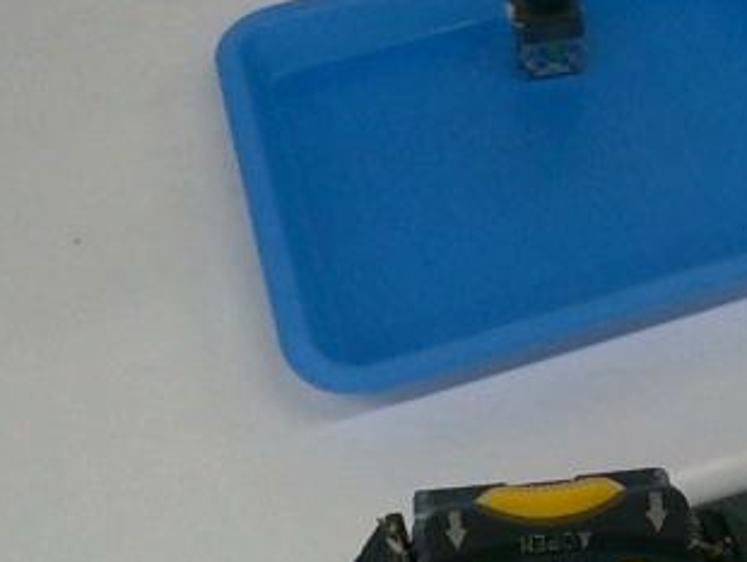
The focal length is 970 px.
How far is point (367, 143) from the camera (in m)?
0.514
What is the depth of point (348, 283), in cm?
46.1
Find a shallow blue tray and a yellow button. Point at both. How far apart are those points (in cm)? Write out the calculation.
Shallow blue tray: pixel (466, 218), depth ≈ 48.0 cm
Yellow button: pixel (567, 498), depth ≈ 9.4 cm
Gap in the image plane ≈ 7.0 cm
Depth gap = 48.0 - 9.4 = 38.6 cm
Distance = √(gap in the image plane² + depth gap²) = √(7.0² + 38.6²) = 39.2 cm
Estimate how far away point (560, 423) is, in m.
0.416
